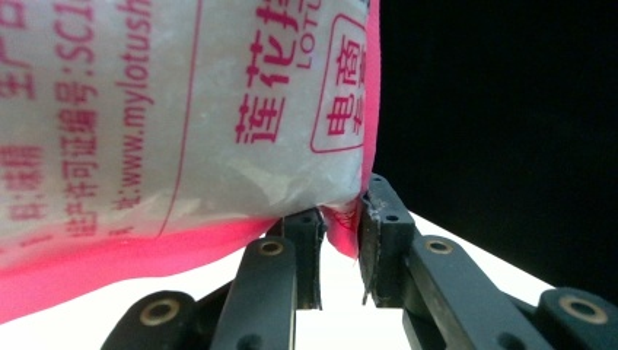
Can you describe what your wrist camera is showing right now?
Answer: My dark gripper jaws are closed around the corner of a pink and whitish plastic packet printed with pink Chinese characters and a web address. Behind it, the background is split between a bright white area at the bottom and a black area on the right.
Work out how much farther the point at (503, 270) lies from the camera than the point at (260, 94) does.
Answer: 17.6 cm
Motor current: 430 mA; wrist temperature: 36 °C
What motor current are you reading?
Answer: My motor current reads 430 mA.
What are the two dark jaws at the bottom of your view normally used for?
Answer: They are used for gripping and holding objects.
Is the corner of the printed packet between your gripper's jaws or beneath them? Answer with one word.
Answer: Between
